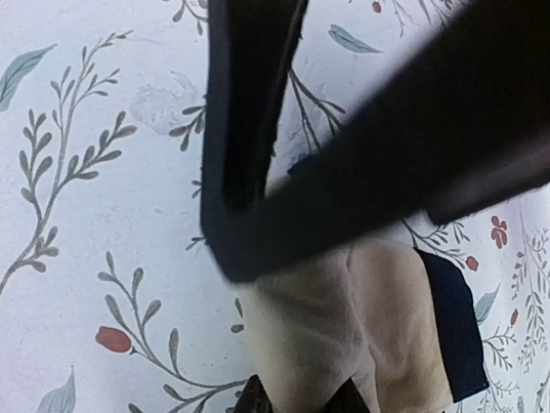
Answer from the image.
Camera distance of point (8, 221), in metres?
0.083 metres.

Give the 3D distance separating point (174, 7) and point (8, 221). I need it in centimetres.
9.2 centimetres.

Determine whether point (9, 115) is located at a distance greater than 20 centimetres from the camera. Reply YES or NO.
NO.

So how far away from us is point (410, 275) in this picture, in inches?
4.2 inches.

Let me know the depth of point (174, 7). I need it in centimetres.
11.2 centimetres.

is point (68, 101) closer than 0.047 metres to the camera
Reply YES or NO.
NO.

